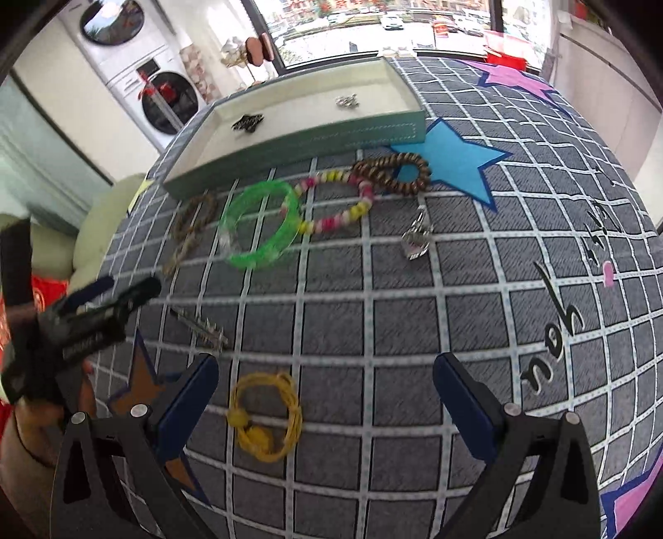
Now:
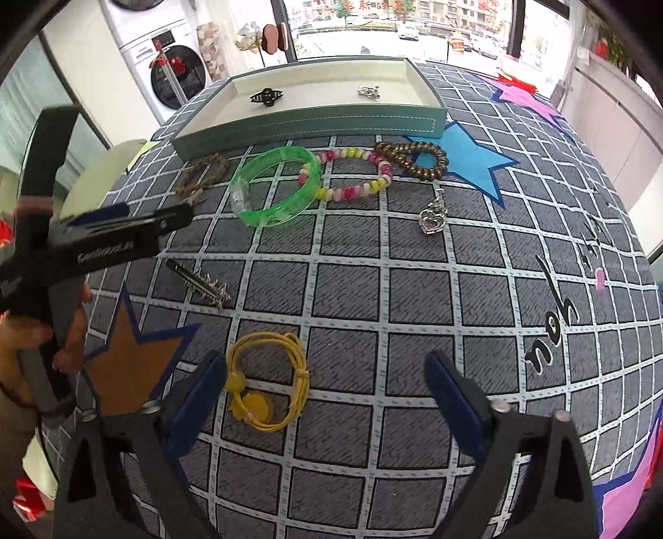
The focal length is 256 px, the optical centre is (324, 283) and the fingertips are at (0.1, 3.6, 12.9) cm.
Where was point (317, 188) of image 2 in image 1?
[299, 222]
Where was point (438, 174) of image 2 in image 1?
[421, 187]
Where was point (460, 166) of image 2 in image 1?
[446, 170]
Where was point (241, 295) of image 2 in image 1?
[238, 338]
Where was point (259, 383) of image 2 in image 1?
[260, 418]
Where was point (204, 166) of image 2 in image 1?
[195, 207]
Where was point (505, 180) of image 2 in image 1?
[497, 179]
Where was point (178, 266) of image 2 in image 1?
[181, 313]
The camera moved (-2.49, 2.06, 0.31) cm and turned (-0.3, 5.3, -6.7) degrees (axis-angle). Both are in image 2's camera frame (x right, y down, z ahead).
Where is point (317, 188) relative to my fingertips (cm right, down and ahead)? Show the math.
Same point in image 1: (299, 222)
Lens distortion: small
Without the rotation = (299, 222) rotated by (0.3, -5.3, 6.7) degrees = (282, 216)
Parallax in x = 282 - 317 = -35 px
Pixels from centre = 282 - 324 = -42 px
Depth = (focal length * move right - pixels from centre * move ahead) / parallax = (256 * (-2.49) - (-42) * 0.31) / (-35) = (-637.44 - (-13.02)) / (-35) = -624.42 / (-35) = 17.8 cm
Right of the camera ~ -0.5 cm
Down from the camera ~ -6.9 cm
Offset = (right, down, depth) - fingertips = (-0.5, -6.9, 17.8) - (0.1, 3.6, 12.9) = (-0.6, -10.5, 4.9) cm
Between the fingers? no
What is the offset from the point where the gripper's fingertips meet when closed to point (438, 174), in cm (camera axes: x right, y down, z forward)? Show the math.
Same point in image 1: (421, 187)
Lens distortion: too large to triangulate
Estimated depth ~ 16.8 cm
Right of the camera ~ 8.7 cm
Down from the camera ~ -8.3 cm
Offset = (right, down, depth) - fingertips = (8.7, -8.3, 16.8) - (0.1, 3.6, 12.9) = (8.6, -11.9, 3.9) cm
Between the fingers? no
